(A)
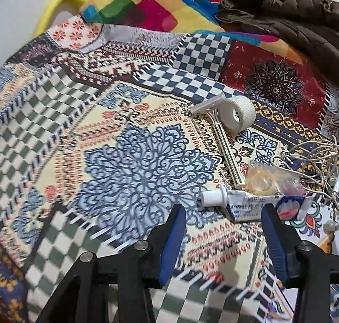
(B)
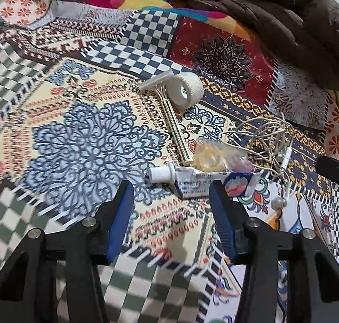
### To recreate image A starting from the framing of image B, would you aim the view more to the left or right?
left

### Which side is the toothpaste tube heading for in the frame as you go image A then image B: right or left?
left

